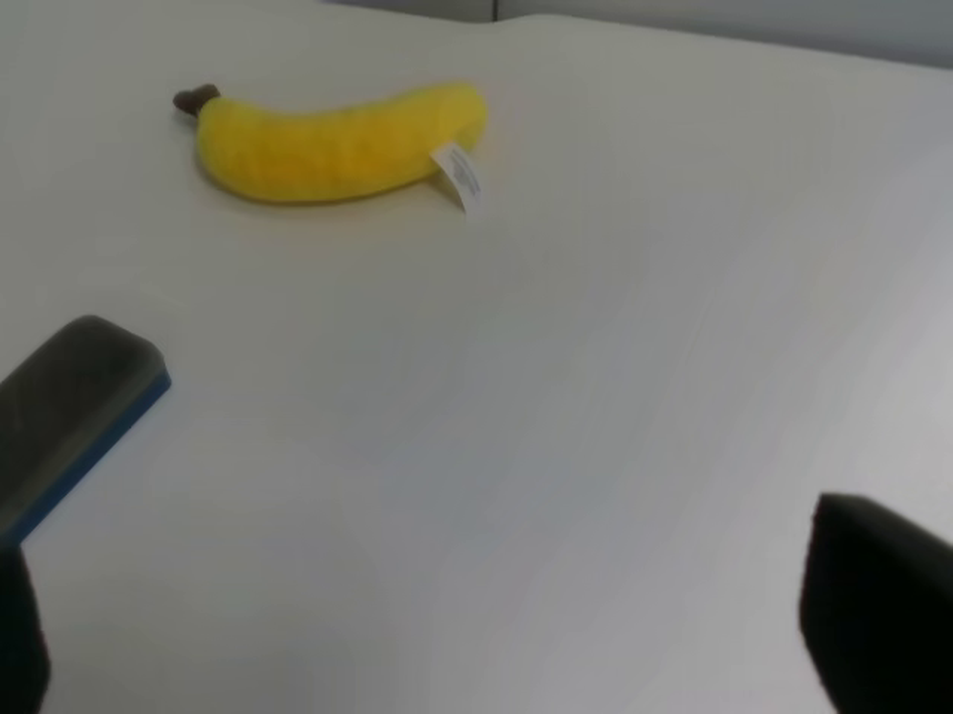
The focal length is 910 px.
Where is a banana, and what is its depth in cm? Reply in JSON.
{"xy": [355, 152], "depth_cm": 47.1}
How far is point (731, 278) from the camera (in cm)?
46.8
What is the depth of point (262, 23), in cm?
59.0
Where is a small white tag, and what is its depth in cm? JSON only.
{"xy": [451, 156], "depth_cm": 49.1}
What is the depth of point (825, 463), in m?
0.407
